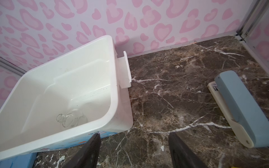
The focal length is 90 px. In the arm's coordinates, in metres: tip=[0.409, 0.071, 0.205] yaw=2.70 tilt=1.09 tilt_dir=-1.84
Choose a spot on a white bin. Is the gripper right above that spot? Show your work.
White bin: at (115, 81)
Where the gripper would land: (155, 147)
Gap right in the picture ≈ -0.040 m
Gap up in the picture ≈ 0.089 m
Picture right, in the arm's axes = (cos(yaw), sin(yaw)) = (cos(2.70), sin(2.70)) = (-0.904, 0.427)
Picture up, in the arm's axes = (-sin(yaw), cos(yaw)) = (-0.427, -0.904)
Move = gap right * picture right + gap up * picture up = -0.040 * (-0.904, 0.427) + 0.089 * (-0.427, -0.904) = (-0.002, -0.098) m
Goal = tip + move = (0.409, 0.071) + (-0.002, -0.098) = (0.407, -0.027) m
Distance to move = sqrt((-0.002)^2 + (-0.098)^2) = 0.098 m
Lined up (within 0.02 m)? 0.098 >= 0.02, so no
